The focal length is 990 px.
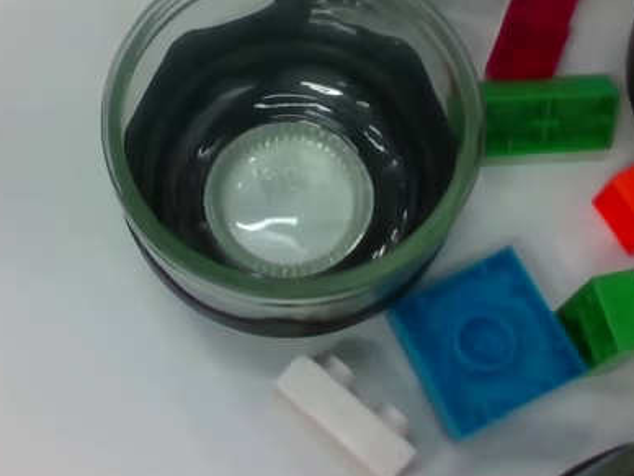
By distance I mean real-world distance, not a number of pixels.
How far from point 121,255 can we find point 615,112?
0.404 feet

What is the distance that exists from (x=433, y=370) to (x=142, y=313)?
69 millimetres

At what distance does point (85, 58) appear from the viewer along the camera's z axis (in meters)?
0.253

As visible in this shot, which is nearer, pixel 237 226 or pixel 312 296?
pixel 312 296

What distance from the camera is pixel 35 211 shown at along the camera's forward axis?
0.241 m

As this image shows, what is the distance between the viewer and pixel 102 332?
0.763ft

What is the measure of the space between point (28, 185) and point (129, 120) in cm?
4.6

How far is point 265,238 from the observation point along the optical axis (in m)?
0.234

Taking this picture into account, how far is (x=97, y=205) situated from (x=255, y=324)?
0.176ft

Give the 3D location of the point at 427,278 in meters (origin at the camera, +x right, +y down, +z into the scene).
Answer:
(0.026, 0.010, 0.236)

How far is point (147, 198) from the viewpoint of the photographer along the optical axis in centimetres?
21.8

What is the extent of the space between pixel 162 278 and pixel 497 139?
87mm

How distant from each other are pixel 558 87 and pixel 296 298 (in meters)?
0.089

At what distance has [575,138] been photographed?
0.798 ft

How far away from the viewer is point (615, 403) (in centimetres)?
23.1

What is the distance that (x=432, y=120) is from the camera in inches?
8.72

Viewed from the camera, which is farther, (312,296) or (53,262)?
(53,262)

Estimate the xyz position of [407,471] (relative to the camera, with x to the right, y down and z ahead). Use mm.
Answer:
(20, 51, 224)

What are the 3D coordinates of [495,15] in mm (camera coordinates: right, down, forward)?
(47, -58, 260)

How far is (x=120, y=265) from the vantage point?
9.35 inches
